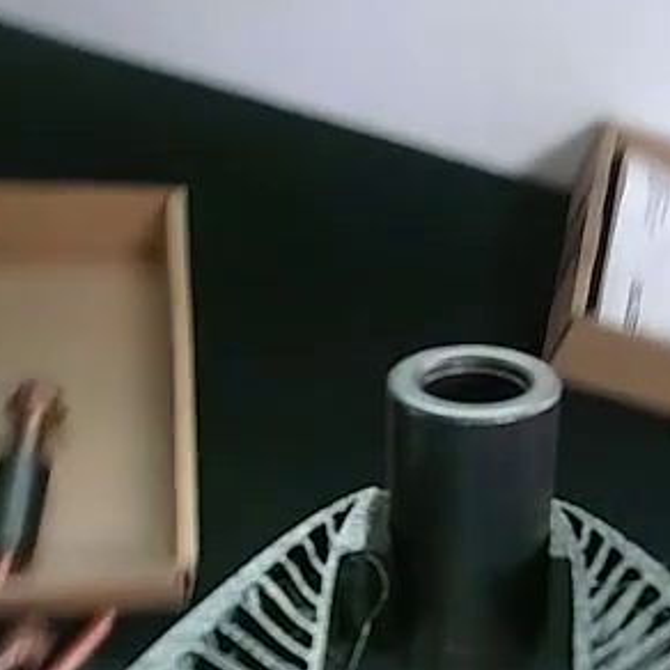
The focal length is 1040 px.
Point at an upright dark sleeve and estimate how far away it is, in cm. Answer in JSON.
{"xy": [469, 432], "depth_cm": 11.5}
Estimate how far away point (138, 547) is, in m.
0.38
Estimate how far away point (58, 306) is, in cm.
42.0
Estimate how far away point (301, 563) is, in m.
0.12
